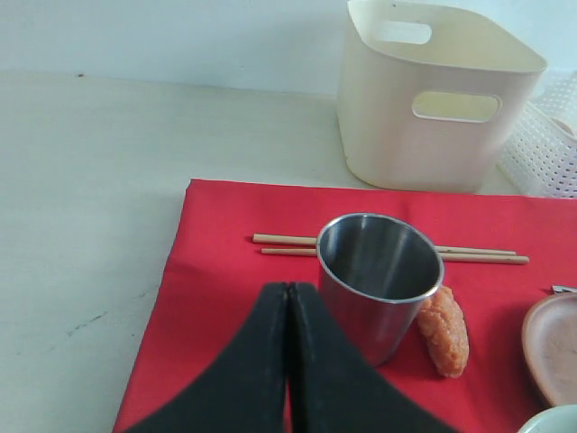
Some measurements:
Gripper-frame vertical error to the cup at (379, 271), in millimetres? 90 millimetres down
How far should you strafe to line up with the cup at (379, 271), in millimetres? 64 millimetres right
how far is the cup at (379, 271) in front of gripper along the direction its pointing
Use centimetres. About 17.7 centimetres
